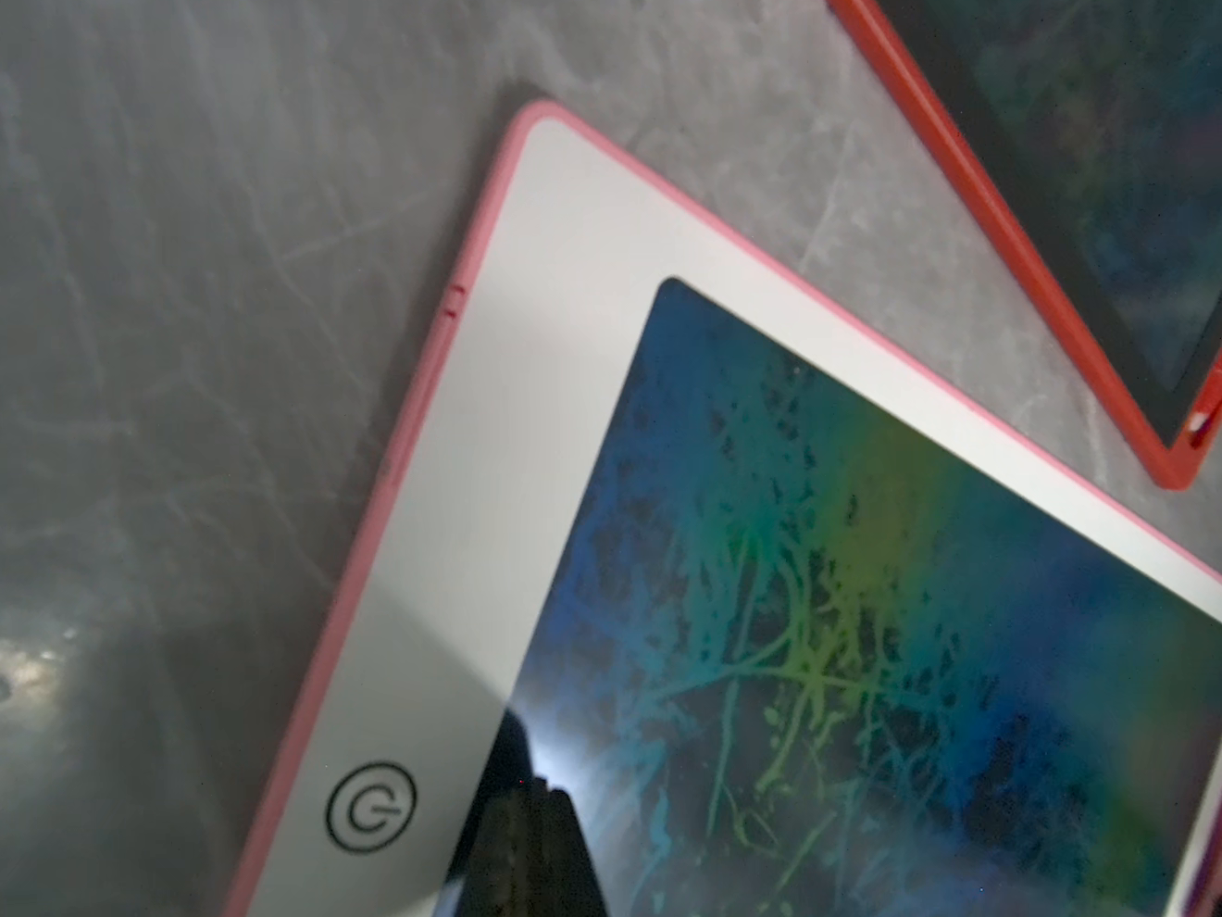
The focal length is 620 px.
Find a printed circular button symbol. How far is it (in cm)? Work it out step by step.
Pixel: (369, 815)
Edge pixels: (343, 780), (398, 835)
Size in pixels = sqrt((398 - 343)^2 + (835 - 780)^2) = 78 px
True size ≈ 1.1 cm
Depth = focal length * true size / size in pixels = 620 * 1.1 / 78 = 8.7 cm
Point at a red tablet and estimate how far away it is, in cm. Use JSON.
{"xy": [1135, 69], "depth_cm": 12.6}
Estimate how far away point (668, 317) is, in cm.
9.3
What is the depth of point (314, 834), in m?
0.084
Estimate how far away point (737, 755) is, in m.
0.107
